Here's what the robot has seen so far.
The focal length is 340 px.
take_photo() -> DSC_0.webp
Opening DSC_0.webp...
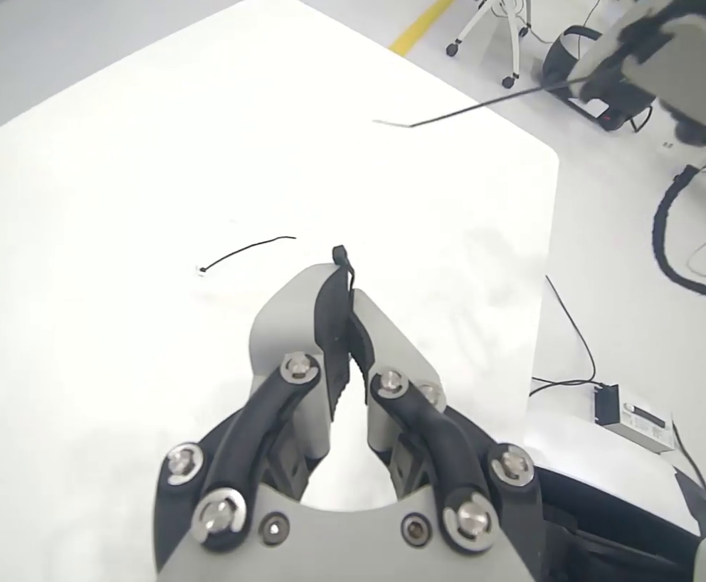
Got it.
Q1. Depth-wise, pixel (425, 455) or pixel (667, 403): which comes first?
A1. Pixel (425, 455).

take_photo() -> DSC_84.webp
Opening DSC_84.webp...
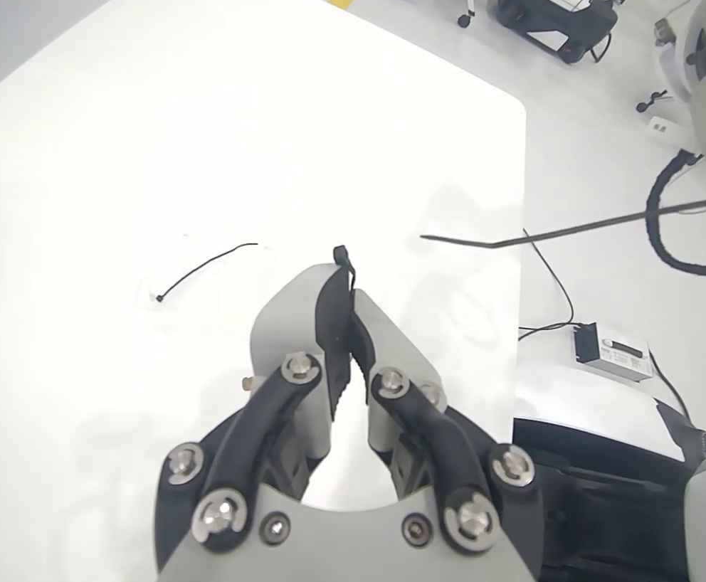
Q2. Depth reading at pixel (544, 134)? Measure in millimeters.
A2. 1660mm.

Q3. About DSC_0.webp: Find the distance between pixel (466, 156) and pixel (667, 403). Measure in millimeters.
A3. 1405mm.

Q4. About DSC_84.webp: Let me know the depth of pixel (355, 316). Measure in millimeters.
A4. 117mm.

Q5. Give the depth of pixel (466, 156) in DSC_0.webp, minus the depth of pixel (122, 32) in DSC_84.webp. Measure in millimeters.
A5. 139mm.

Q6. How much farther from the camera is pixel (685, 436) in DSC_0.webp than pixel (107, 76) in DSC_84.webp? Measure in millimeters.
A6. 855mm.

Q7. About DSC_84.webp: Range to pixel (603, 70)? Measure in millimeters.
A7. 2143mm.

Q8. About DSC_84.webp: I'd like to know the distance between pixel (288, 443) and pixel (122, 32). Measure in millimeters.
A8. 508mm.

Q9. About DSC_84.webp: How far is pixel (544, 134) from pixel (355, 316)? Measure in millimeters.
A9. 1967mm.

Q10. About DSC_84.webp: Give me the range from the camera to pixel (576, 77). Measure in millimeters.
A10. 1992mm.

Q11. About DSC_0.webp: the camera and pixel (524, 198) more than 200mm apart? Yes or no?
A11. Yes.

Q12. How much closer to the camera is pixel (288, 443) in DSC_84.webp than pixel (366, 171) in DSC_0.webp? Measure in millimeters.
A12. 342mm.

